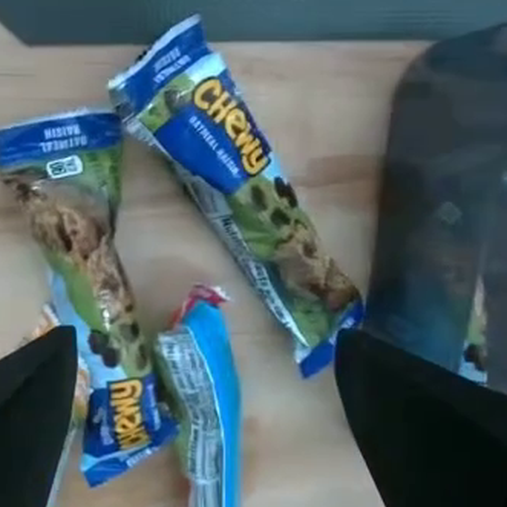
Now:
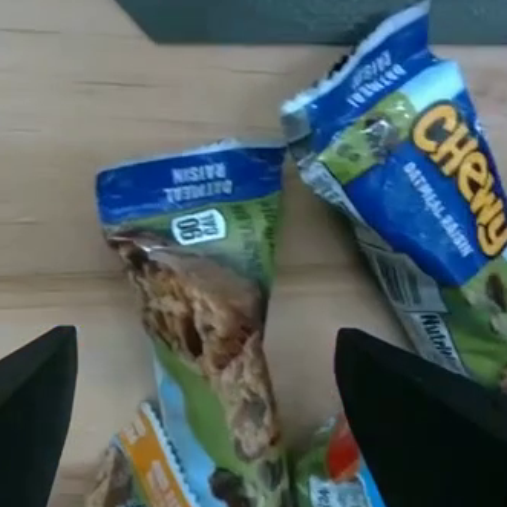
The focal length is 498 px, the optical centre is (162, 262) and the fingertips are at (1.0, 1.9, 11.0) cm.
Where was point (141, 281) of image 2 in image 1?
[28, 205]
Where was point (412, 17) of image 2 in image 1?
[190, 24]
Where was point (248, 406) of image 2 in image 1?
[107, 284]
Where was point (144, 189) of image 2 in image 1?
[25, 143]
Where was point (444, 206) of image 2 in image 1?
[218, 143]
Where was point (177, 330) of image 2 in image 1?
[54, 235]
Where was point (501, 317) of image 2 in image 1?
[263, 213]
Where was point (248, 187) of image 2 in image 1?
[98, 140]
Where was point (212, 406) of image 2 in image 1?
[83, 286]
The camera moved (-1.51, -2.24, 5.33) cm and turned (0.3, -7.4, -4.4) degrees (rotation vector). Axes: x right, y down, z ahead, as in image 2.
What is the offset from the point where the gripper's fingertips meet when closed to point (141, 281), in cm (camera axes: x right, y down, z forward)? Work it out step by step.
In image 1: (28, 205)
Lens distortion: small
Without the rotation = (28, 205) rotated by (-0.3, 7.4, 4.4) degrees = (100, 202)
Disparity in y = 202 − 281 = -79 px
Pixels from centre = 202 − 262 = -60 px
Depth = (focal length × move down − pixels from centre × move ahead) ÷ disparity = (498 × (-2.24) − (-60) × 5.33) ÷ (-79) = (-1115.52 − (-319.8)) ÷ (-79) = -795.72 ÷ (-79) = 10.1 cm
Right of the camera = (x − centre x) × depth ÷ focal length = (141 − 162) × 10.1 ÷ 498 = -0.4 cm
Down from the camera = (y − centre y) × depth ÷ focal length = (281 − 262) × 10.1 ÷ 498 = 0.4 cm
From the fingertips = (right, down, depth) − fingertips = (-0.4, 0.4, 10.1) − (1.0, 1.9, 11.0) = (-1.4, -1.5, -0.9) cm
Between the fingers? maybe
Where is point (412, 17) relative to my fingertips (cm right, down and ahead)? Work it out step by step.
In image 1: (190, 24)
Lens distortion: small
Without the rotation = (190, 24) rotated by (-0.3, 7.4, 4.4) degrees = (274, 28)
Disparity in x = 274 − 412 = -138 px
Pixels from centre = 274 − 162 = 112 px
Depth = (focal length × move right − pixels from centre × move ahead) ÷ disparity = (498 × (-1.51) − 112 × 5.33) ÷ (-138) = (-751.98 − 596.96) ÷ (-138) = -1348.94 ÷ (-138) = 9.8 cm
Right of the camera = (x − centre x) × depth ÷ focal length = (412 − 162) × 9.8 ÷ 498 = 4.9 cm
Down from the camera = (y − centre y) × depth ÷ focal length = (17 − 262) × 9.8 ÷ 498 = -4.8 cm
From the fingertips = (right, down, depth) − fingertips = (4.9, -4.8, 9.8) − (1.0, 1.9, 11.0) = (3.9, -6.7, -1.2) cm
Between the fingers? no
